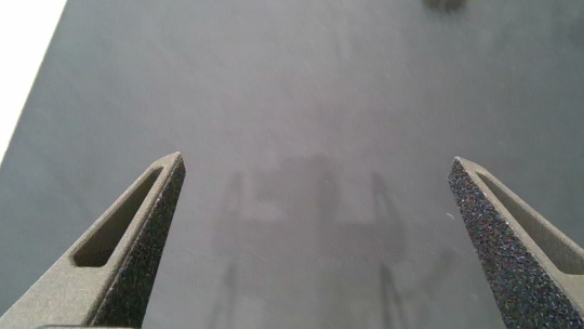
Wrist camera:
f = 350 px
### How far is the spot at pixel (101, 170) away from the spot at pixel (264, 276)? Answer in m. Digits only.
0.159

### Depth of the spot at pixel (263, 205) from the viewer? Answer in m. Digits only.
0.259

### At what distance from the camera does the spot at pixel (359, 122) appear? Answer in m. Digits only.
0.277

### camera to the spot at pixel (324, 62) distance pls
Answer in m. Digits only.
0.304

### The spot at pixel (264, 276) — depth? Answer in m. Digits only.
0.238

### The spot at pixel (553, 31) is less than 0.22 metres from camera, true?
no

